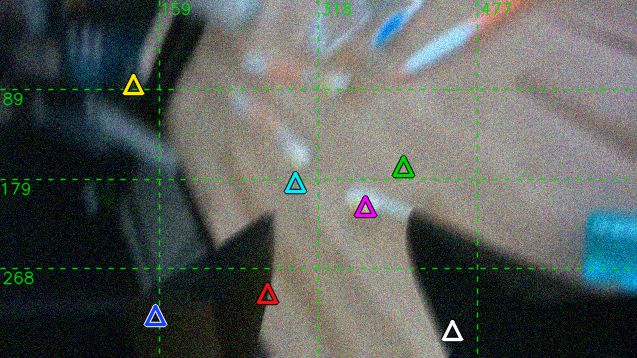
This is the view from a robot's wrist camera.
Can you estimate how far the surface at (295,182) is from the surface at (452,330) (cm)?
24.9 centimeters
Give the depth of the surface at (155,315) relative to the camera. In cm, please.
4.1 centimeters
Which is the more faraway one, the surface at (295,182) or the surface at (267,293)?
The surface at (295,182)
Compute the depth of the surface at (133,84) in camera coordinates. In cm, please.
57.7 centimeters
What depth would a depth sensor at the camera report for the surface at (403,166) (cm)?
25.2 centimeters
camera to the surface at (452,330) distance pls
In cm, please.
8.6 centimeters
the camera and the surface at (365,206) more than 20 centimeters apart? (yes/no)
Yes
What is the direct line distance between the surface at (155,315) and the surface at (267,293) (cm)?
5.7 centimeters
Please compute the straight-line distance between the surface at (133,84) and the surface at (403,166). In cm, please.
53.5 centimeters
